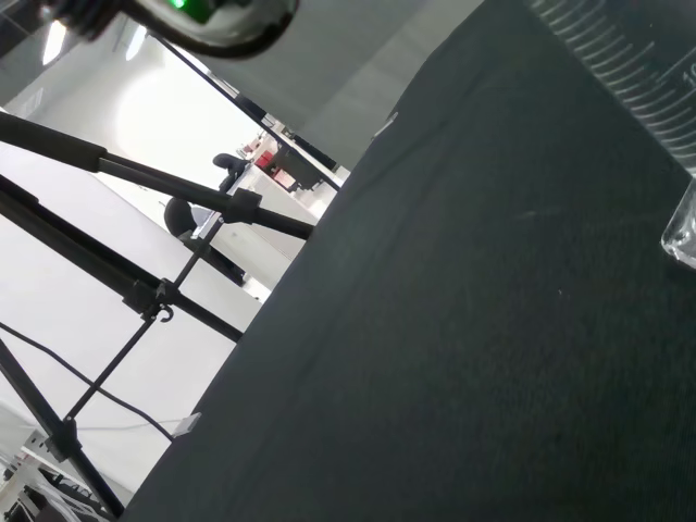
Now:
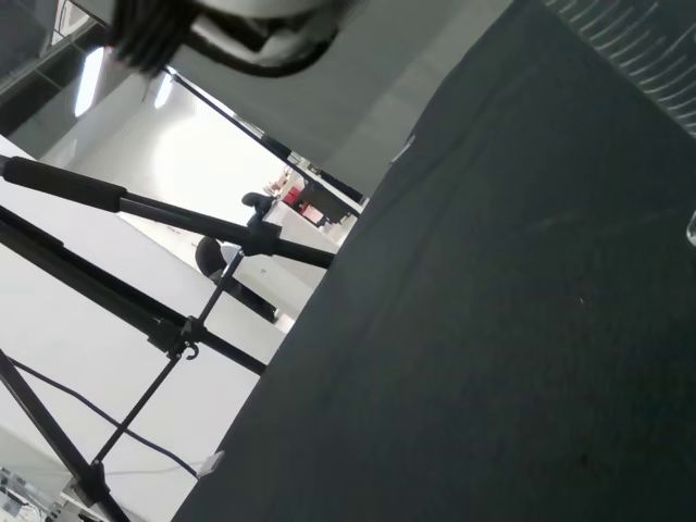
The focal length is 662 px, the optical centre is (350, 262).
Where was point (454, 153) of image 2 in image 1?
[438, 136]
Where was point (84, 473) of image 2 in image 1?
[56, 428]
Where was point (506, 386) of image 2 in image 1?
[486, 367]
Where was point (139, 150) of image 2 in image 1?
[108, 103]
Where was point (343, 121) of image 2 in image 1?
[321, 88]
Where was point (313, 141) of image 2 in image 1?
[290, 107]
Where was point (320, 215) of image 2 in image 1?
[292, 181]
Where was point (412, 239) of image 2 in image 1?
[395, 219]
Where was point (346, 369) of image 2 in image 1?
[327, 341]
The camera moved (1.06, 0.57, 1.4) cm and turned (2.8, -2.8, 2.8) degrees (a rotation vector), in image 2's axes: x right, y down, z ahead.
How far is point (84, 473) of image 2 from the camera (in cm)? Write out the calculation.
Same point in image 1: (56, 428)
Lens distortion: small
Corrected for the turn = (56, 428) rotated by (-2.8, 2.8, -2.8) degrees = (99, 473)
Shift in x = 99 - 84 = 15 px
Pixels from centre = 99 - 350 = -251 px
Depth = (focal length * move right - pixels from centre * move ahead) / shift = (662 * 1.06 - (-251) * 1.4) / 15 = (701.72 - (-351.4)) / 15 = 1053.12 / 15 = 70.2 cm
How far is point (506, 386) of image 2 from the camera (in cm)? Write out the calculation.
Same point in image 1: (486, 367)
Lens distortion: small
Corrected for the turn = (486, 367) rotated by (-2.8, 2.8, -2.8) degrees = (527, 394)
Shift in x = 527 - 506 = 21 px
Pixels from centre = 527 - 350 = 177 px
Depth = (focal length * move right - pixels from centre * move ahead) / shift = (662 * 1.06 - 177 * 1.4) / 21 = (701.72 - 247.8) / 21 = 453.92 / 21 = 21.6 cm
